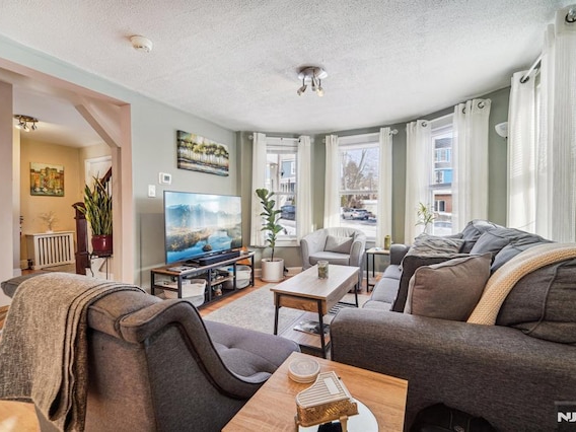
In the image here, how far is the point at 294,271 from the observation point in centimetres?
459

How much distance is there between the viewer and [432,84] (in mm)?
2777

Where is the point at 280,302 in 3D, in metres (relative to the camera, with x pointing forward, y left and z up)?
(2.11, 0.06, -0.68)

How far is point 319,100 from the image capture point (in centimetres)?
322

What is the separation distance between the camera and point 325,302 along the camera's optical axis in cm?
195

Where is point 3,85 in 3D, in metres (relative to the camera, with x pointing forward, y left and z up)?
(2.88, 2.97, 1.36)

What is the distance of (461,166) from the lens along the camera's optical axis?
3.12 meters

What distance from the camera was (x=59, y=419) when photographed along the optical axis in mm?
735

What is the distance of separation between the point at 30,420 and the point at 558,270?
100 inches

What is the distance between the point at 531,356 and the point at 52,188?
270 inches

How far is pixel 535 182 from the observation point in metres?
2.08

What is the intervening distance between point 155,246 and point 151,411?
111 inches

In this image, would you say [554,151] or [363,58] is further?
[363,58]

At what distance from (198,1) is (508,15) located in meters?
2.02

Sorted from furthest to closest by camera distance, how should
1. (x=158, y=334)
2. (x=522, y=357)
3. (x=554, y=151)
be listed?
(x=554, y=151), (x=522, y=357), (x=158, y=334)

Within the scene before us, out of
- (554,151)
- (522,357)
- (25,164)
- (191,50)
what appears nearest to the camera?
(522,357)

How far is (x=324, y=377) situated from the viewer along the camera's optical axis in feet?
2.44

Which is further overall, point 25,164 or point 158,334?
point 25,164

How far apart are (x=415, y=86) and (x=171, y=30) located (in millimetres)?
2359

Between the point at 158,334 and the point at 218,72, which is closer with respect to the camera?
the point at 158,334

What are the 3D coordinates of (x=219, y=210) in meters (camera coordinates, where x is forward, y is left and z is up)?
(3.63, 0.92, 0.07)

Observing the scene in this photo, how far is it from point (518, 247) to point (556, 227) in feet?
2.00

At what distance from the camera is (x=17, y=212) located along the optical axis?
4019mm
